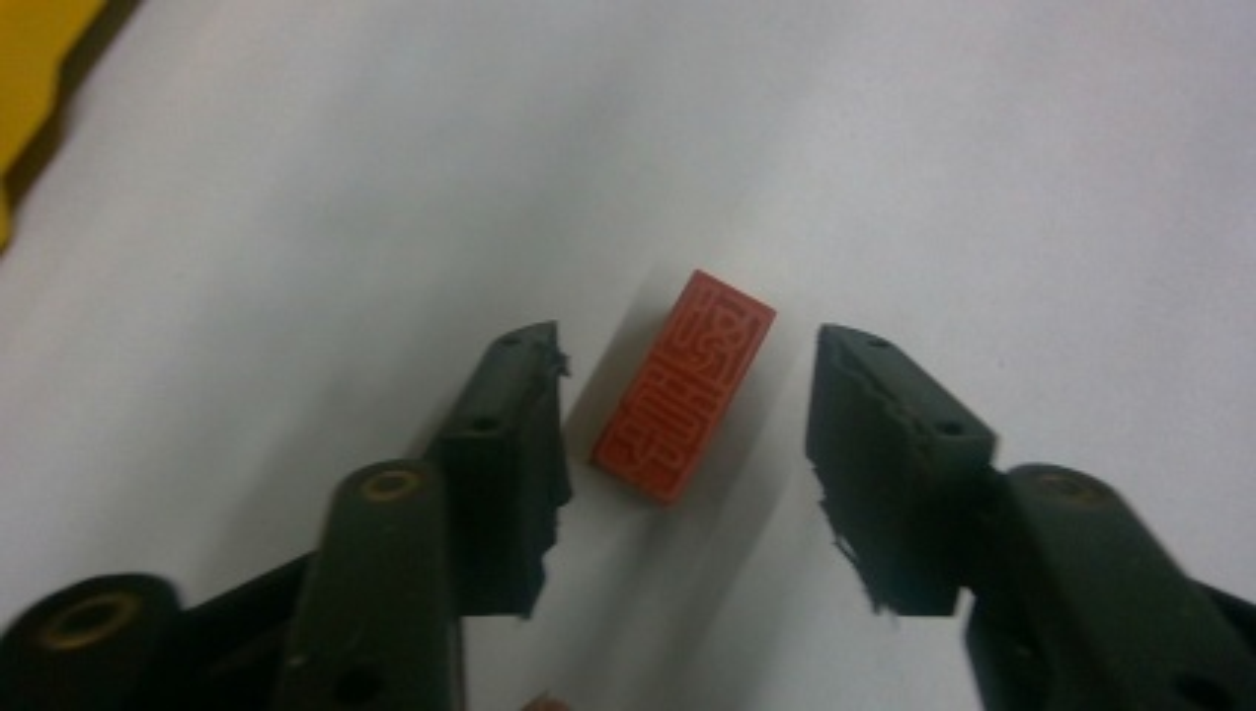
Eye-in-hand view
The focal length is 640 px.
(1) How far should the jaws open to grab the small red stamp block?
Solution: 1.5 centimeters
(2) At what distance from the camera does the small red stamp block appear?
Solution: That's 10.7 centimeters.
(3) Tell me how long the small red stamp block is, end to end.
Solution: I'd say 3.6 centimeters.
